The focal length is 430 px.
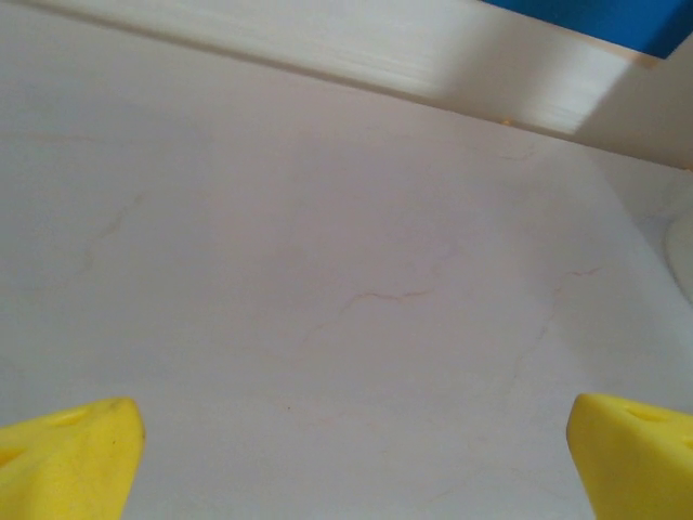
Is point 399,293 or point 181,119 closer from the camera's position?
point 399,293

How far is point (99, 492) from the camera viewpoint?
0.080 meters

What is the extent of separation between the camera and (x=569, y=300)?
443 millimetres

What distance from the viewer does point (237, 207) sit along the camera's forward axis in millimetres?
392

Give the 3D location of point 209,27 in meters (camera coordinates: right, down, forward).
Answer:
(-0.160, -0.269, 0.490)

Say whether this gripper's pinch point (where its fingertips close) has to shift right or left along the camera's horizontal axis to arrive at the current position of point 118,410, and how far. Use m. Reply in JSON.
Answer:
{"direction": "left", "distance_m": 0.048}

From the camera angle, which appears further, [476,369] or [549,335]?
[549,335]

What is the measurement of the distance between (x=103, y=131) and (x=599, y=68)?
1.889 feet

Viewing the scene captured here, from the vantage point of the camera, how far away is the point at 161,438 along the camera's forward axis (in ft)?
0.919

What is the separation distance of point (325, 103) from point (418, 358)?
314 mm

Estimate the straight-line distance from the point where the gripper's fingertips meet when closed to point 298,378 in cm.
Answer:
24.2

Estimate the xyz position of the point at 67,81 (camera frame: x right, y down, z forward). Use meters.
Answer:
(-0.276, -0.175, 0.416)

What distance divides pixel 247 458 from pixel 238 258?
0.159 metres

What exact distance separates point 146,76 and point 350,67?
0.778ft

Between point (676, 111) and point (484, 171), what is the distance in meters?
0.311

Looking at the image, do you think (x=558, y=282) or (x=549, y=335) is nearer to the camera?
(x=549, y=335)

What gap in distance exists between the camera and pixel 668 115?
1.927 feet

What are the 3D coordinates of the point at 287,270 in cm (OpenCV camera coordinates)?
(-5.2, 1.0, 37.2)

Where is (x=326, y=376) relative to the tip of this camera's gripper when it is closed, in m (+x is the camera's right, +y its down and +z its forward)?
(-0.018, 0.056, 0.239)

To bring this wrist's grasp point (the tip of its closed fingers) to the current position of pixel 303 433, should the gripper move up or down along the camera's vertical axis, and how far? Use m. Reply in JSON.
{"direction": "down", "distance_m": 0.091}

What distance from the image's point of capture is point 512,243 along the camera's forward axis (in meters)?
0.464

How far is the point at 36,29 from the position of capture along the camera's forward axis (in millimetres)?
441

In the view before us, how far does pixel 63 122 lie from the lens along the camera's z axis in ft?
1.277

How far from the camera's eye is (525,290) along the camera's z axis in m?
0.434

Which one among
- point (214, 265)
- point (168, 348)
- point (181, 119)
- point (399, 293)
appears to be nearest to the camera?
point (168, 348)

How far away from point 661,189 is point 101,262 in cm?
70.6

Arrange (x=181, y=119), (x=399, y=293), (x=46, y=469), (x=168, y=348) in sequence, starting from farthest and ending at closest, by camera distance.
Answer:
(x=181, y=119), (x=399, y=293), (x=168, y=348), (x=46, y=469)
